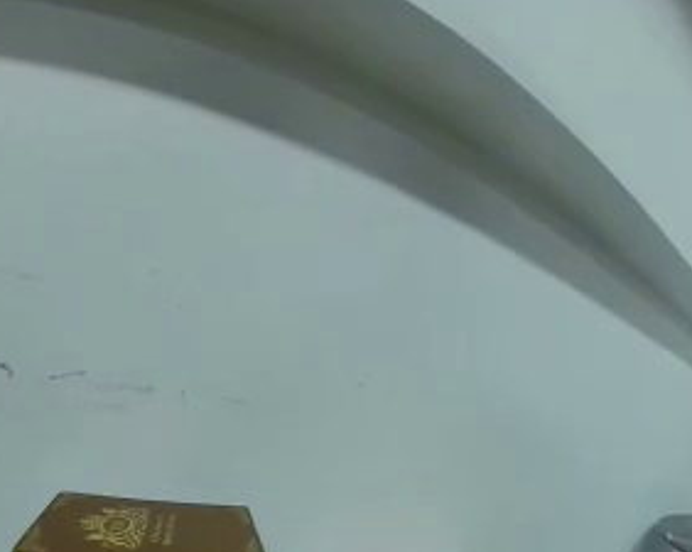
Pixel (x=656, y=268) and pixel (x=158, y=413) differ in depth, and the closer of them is pixel (x=158, y=413).
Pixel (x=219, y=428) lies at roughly 43cm from the camera.
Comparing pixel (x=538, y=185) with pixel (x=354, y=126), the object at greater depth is pixel (x=538, y=185).
